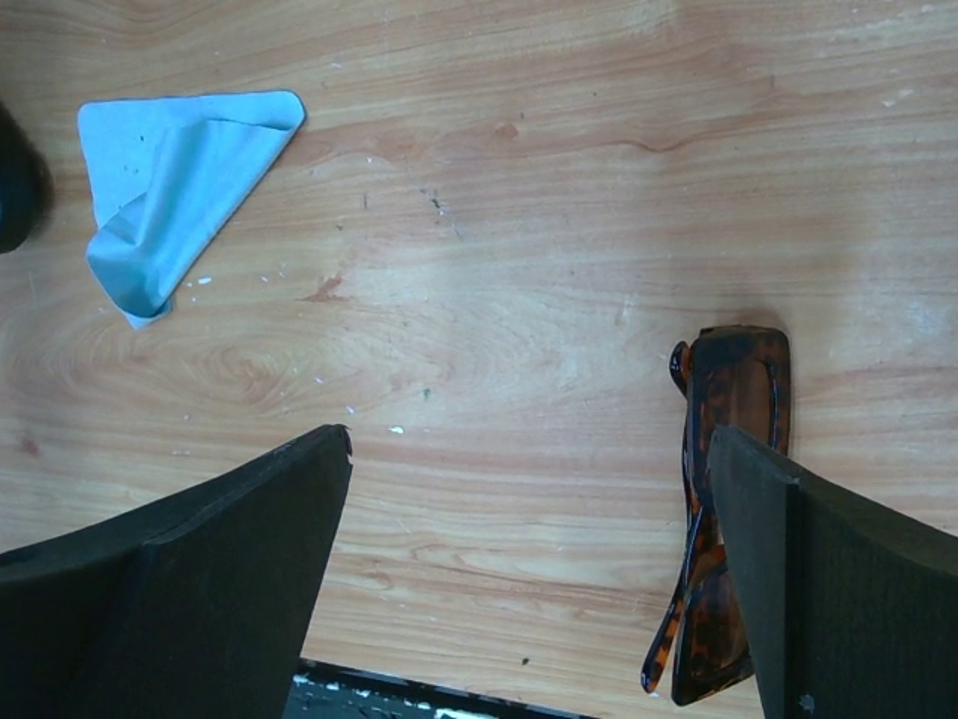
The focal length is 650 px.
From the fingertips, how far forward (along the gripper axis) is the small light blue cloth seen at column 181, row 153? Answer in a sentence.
The small light blue cloth seen at column 181, row 153 lies ahead of the gripper tips, along the gripper axis, by 17.6 centimeters.
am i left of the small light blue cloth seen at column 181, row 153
nope
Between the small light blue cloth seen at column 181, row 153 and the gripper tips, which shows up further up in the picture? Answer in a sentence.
The small light blue cloth seen at column 181, row 153 is further up in the picture.
